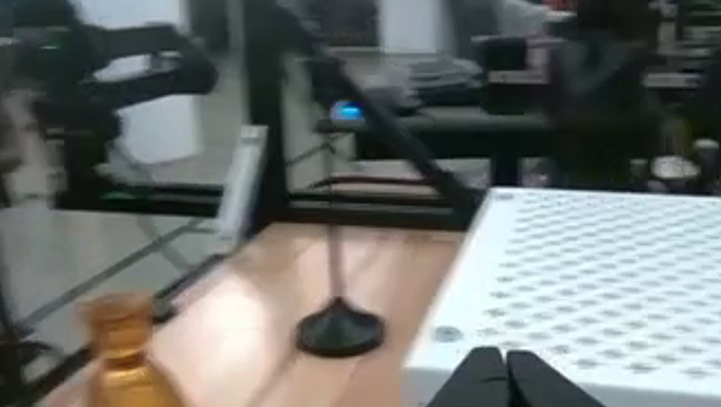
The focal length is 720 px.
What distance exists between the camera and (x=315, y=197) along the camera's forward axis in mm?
829

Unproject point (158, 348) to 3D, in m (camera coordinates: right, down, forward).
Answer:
(-0.143, 0.104, 0.524)

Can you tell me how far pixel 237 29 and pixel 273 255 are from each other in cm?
23.6

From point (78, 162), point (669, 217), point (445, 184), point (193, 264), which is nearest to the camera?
point (669, 217)

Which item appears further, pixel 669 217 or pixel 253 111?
pixel 253 111

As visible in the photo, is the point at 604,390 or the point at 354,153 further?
the point at 354,153

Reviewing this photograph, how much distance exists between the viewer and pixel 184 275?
0.658m

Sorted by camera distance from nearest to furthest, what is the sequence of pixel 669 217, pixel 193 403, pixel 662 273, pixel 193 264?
pixel 662 273 < pixel 669 217 < pixel 193 403 < pixel 193 264

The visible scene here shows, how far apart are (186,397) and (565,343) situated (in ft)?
0.993

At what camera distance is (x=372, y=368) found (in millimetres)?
480

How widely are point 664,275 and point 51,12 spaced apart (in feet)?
2.403

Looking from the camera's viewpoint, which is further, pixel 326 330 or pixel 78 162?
pixel 78 162

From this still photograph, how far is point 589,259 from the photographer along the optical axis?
0.962ft

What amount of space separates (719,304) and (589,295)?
46 millimetres

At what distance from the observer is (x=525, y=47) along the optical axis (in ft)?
1.924

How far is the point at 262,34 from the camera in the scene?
2.487 feet

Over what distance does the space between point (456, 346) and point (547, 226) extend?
129 millimetres

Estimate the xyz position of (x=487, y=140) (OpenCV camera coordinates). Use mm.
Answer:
(184, -89, 1028)

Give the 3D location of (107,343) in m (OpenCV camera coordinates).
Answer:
(-0.129, 0.073, 0.382)

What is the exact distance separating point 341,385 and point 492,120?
64.3cm

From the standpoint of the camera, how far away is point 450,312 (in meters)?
0.248

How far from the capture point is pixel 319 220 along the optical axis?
0.798 metres

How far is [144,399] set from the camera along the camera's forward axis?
0.390 meters
